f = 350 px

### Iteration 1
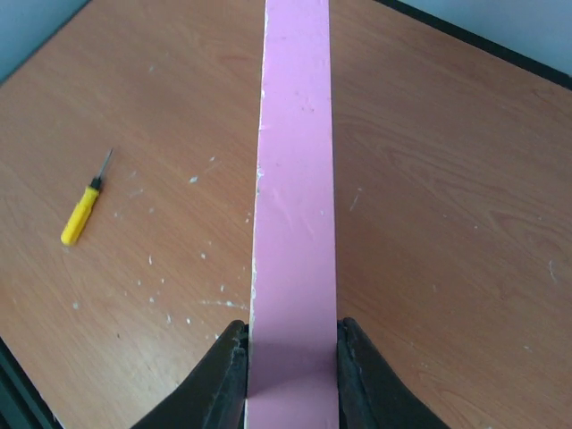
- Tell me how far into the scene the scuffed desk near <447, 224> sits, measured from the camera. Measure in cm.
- The scuffed desk near <447, 224> sits about 40.0 cm away.

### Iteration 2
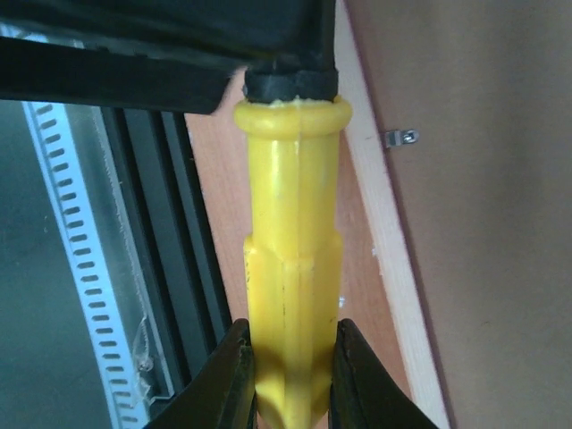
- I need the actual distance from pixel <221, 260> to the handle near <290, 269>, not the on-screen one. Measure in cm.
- Around 18.4 cm, point to point.
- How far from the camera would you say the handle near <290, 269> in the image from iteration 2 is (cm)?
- 6.0 cm or so.
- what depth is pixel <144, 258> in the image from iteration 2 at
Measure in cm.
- 25.5 cm or so.
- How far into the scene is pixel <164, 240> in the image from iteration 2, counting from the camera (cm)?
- The depth is 24.8 cm.
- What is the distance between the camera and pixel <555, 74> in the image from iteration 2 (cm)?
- Roughly 16.1 cm from the viewpoint.
